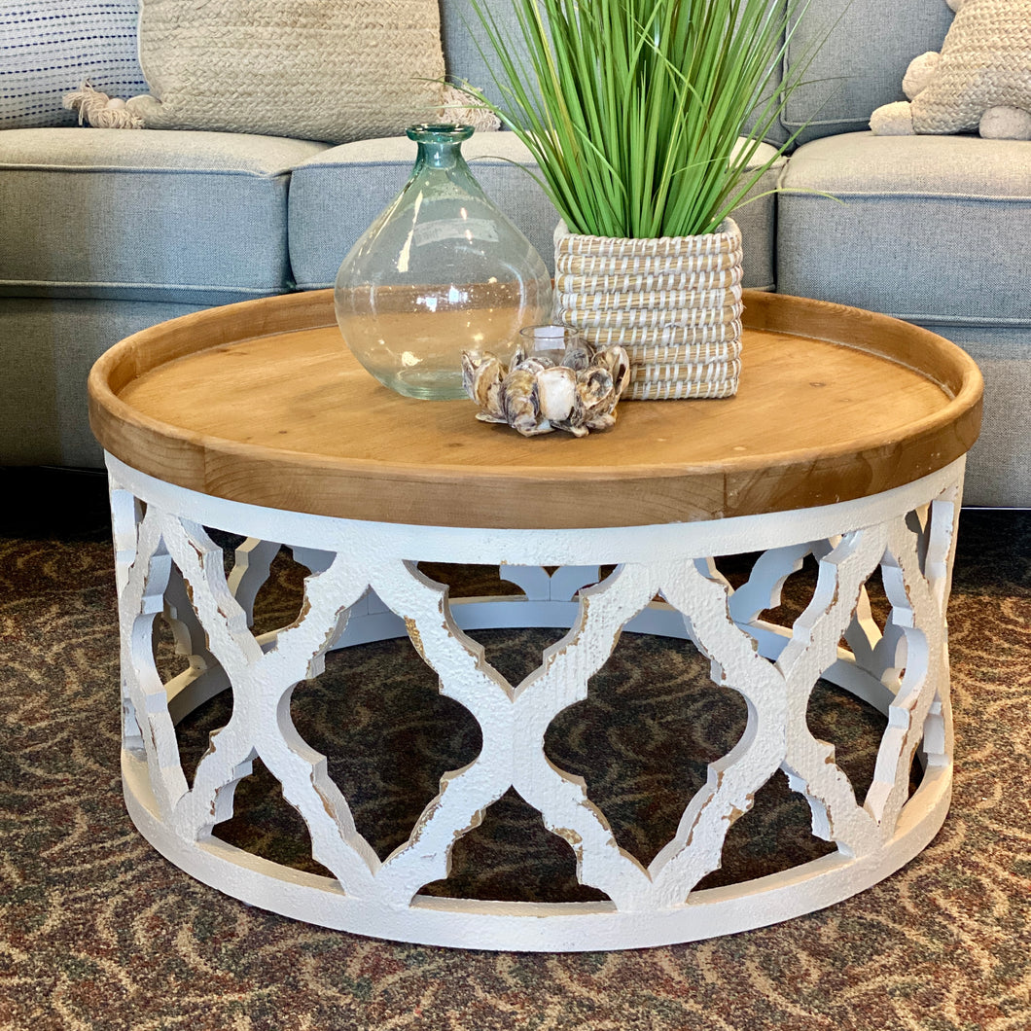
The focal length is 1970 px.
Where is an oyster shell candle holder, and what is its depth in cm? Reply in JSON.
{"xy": [549, 384], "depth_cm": 179.7}
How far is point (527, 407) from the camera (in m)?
1.80
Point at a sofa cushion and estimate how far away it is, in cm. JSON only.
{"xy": [492, 157], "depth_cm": 254.4}
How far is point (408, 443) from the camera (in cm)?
181.0
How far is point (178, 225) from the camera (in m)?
2.64
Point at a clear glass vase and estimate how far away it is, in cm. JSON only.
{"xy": [437, 276], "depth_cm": 195.2}
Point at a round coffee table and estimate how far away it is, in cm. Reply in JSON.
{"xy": [529, 514], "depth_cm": 166.0}
